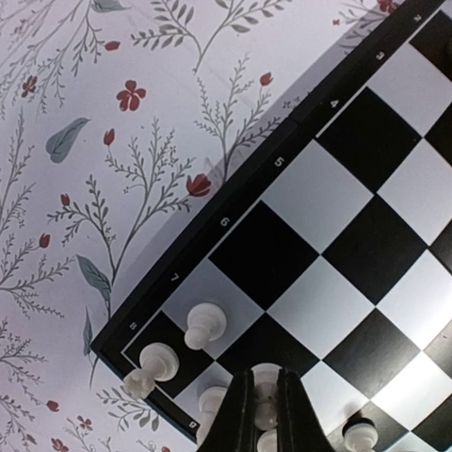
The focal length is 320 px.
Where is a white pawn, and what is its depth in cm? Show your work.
Position in the image: (207, 322)
Endpoints: (187, 324), (224, 330)
Span in the image = sqrt((224 - 187)**2 + (330 - 324)**2) = 37 px
Real span ~ 1.5 cm
Distance = focal length * real span / span in the image = 320 * 1.5 / 37 = 13.0 cm
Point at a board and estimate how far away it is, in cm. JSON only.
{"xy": [381, 256], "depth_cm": 12.1}
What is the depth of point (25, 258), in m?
0.152
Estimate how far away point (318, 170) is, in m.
0.122
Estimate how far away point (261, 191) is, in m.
0.124
